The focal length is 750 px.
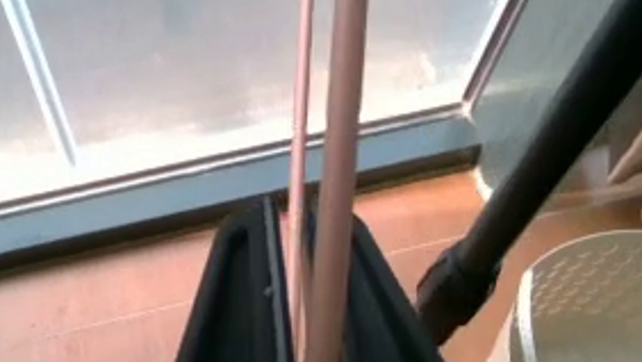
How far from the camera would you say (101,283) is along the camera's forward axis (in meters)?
1.238

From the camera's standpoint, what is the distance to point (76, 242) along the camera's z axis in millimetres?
1241

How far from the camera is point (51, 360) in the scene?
1144mm

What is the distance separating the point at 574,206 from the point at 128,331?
33.47 inches

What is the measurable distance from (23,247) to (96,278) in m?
0.134

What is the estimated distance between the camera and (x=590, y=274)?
109.7 centimetres

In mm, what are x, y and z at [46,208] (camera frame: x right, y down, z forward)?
(-483, 46, 1259)

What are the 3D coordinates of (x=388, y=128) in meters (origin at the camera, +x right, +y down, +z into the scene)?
(0.119, -0.095, 1.422)

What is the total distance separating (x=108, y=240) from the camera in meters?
1.266

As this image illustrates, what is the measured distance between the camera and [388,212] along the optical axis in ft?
4.517

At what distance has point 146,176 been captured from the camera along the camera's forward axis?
1.315m

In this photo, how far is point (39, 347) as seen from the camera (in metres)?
1.155

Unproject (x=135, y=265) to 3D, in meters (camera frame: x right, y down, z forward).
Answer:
(-0.329, 0.148, 1.274)

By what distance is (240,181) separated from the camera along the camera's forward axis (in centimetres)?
134.8
